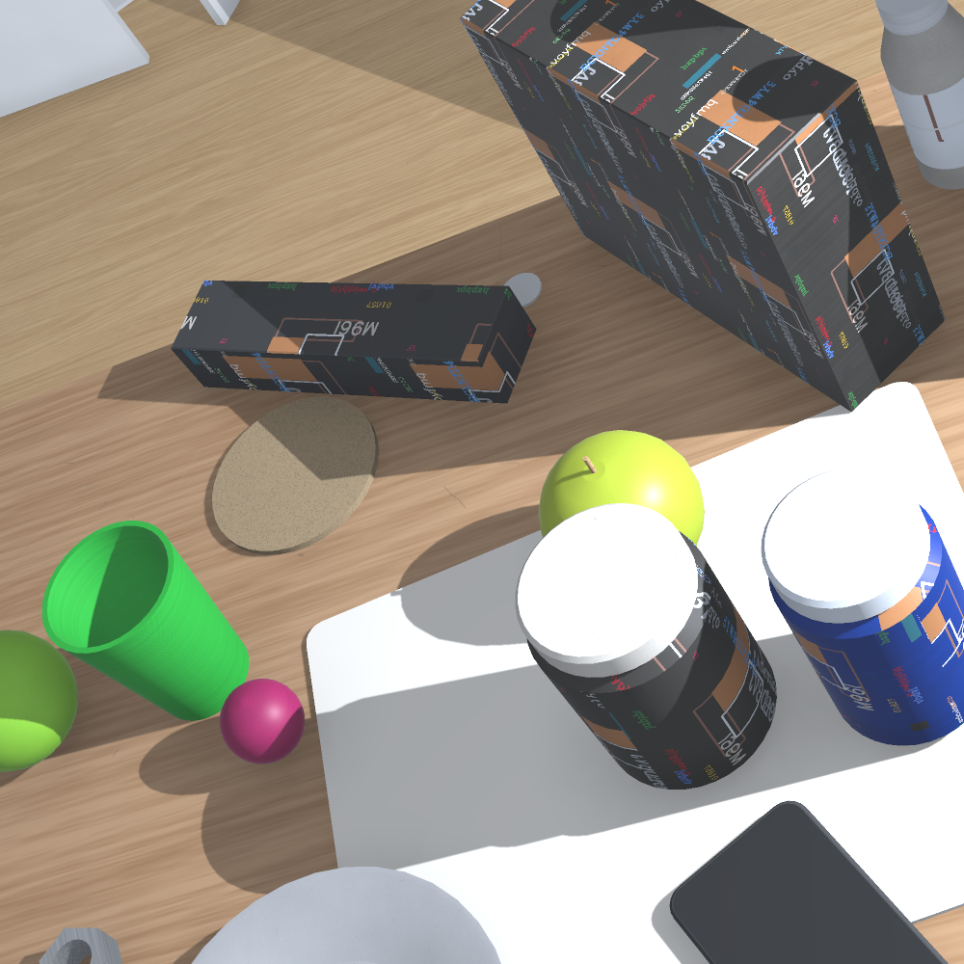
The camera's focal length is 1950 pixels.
- Between the coaster near (295, 475) and the box near (721, 175), what's closest to the camera?
- the box
- Find the distance between the jar near (871, 602) and the camera.
- approximately 70.4 cm
- Say the depth of the spot at (923, 79).
- approximately 88.7 cm
- How far away does the coin near (525, 287) sit from the point where this was shot?
- approximately 102.5 cm
- What distance is the spot at (356, 134) from the camera at?
- approximately 228.5 cm
- What's the depth to the spot at (687, 880)?
- approximately 78.9 cm
